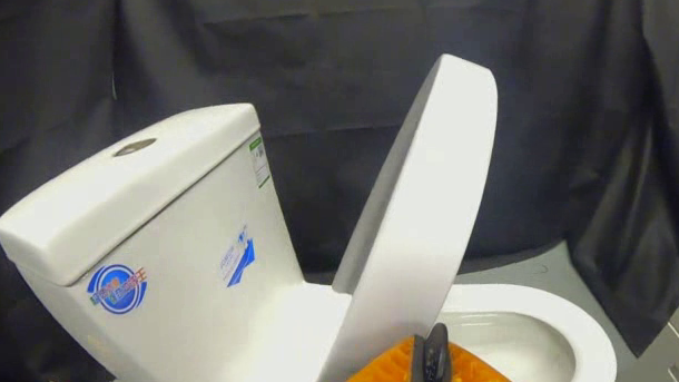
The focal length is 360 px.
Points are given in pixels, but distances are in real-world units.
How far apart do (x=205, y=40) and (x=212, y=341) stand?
95.3 cm

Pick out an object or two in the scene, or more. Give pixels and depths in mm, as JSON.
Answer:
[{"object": "bowl", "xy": [560, 348], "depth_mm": 391}]

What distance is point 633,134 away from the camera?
0.88 metres

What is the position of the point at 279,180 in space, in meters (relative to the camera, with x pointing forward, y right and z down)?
(1.097, -0.182, -0.034)

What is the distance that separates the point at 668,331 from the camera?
36.7cm

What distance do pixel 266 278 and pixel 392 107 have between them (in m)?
0.72

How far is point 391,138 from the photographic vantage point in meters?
1.03

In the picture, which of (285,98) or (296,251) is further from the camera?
(296,251)

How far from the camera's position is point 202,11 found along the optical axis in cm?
90.1

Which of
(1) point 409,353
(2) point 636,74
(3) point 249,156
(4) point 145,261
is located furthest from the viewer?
(2) point 636,74

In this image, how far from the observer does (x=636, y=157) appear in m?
0.87

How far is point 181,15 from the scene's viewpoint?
2.956ft

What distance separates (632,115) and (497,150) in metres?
0.50

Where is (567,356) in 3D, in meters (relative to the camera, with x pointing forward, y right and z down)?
(0.367, 0.284, 0.260)

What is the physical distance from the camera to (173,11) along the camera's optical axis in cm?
89.1

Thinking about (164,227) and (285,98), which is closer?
(164,227)

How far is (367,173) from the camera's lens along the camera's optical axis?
3.519 feet

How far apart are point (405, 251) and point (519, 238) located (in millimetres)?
1154
